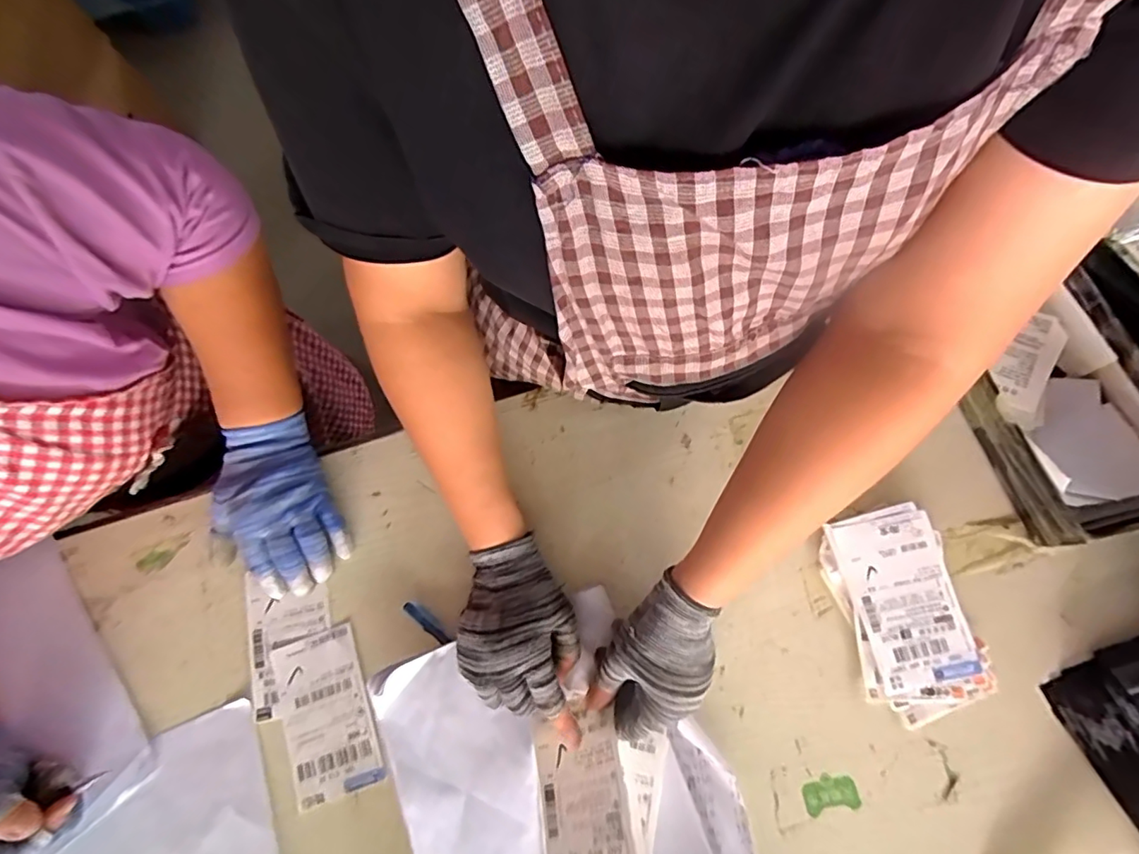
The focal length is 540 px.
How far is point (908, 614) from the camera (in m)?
0.42
